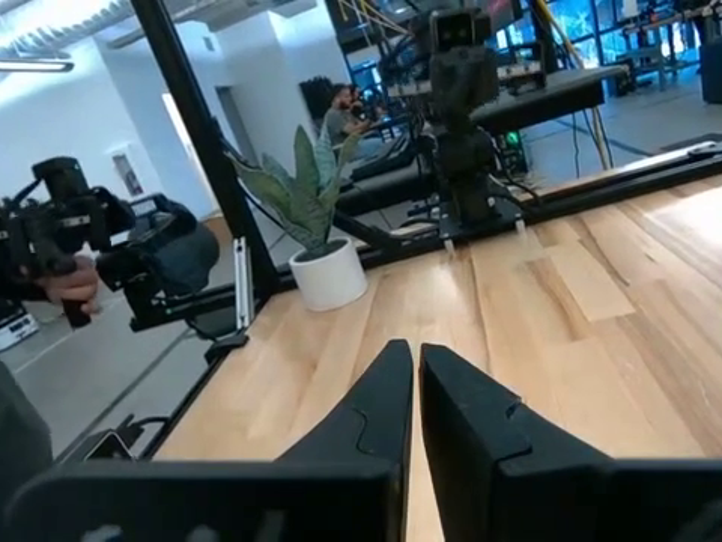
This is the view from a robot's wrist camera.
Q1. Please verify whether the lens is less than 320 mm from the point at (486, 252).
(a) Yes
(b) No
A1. (b)

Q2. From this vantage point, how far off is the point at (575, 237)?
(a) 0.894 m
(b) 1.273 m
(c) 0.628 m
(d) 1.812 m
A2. (c)

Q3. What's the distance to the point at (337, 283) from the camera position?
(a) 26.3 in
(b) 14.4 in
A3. (a)

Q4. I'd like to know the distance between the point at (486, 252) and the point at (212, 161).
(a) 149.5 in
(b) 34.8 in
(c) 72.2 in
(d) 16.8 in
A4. (d)

